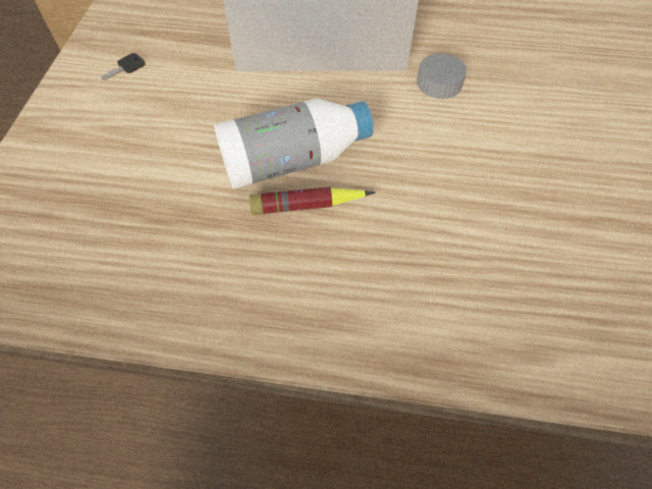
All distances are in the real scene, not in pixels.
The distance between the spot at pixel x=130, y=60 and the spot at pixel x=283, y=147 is 22.0 centimetres.
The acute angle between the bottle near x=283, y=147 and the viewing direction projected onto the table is 70°.
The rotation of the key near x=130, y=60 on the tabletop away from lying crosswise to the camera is 44°.
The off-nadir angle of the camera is 32°.
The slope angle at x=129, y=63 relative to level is 1°.
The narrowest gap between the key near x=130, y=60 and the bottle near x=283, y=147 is 14.6 centimetres.
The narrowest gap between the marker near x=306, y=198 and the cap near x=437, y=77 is 13.1 centimetres.
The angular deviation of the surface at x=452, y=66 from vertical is 90°.
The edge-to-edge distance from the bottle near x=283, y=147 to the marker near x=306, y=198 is 0.9 centimetres.
